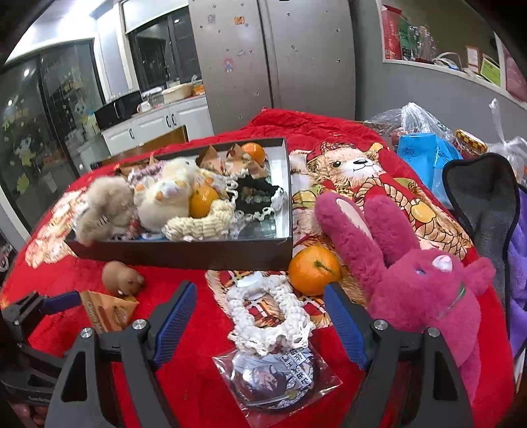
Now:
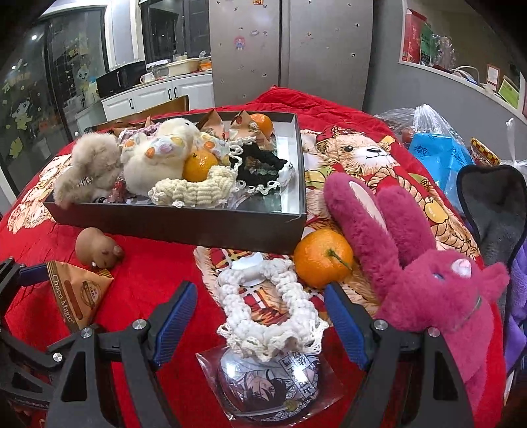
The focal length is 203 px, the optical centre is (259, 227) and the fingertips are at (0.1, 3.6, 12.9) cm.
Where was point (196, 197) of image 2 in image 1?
[202, 231]
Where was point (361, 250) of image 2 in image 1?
[349, 256]
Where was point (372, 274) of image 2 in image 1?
[359, 275]
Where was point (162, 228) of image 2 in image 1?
[177, 258]
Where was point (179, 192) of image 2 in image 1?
[188, 228]
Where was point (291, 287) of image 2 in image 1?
[285, 297]
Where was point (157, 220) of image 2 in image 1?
[172, 252]
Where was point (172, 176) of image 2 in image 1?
[180, 213]
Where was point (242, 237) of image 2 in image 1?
[244, 260]
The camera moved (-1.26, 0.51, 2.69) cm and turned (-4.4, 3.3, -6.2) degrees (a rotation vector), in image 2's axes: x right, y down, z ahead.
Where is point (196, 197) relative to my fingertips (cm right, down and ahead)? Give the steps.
Match in image 1: (202, 231)
Lens distortion: too large to triangulate
Depth by eye ~ 12.4 cm
Right of the camera ~ -4.0 cm
Down from the camera ~ -1.9 cm
From the fingertips = (right, down, depth) - fingertips = (-4.0, -1.9, 12.4) - (0.1, 3.6, 12.9) = (-4.1, -5.5, -0.5) cm
If I closed now, would that point be between the fingertips? no
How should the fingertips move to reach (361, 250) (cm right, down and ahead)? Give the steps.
Match in image 1: (349, 256)
Lens distortion: too large to triangulate
Depth by eye ~ 12.0 cm
Right of the camera ~ 6.7 cm
Down from the camera ~ 1.5 cm
From the fingertips = (right, down, depth) - fingertips = (6.7, 1.5, 12.0) - (0.1, 3.6, 12.9) = (6.6, -2.1, -0.9) cm
If I closed now, would that point be between the fingertips? no
